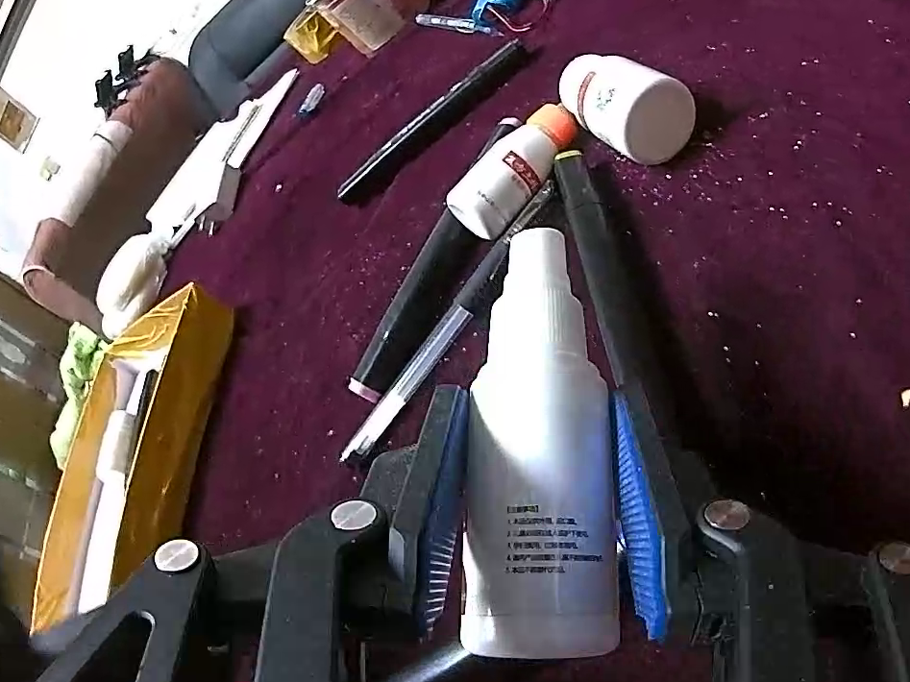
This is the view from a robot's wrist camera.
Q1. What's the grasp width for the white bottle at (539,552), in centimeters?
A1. 2.5 cm

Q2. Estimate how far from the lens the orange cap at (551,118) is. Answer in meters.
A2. Around 0.243 m.

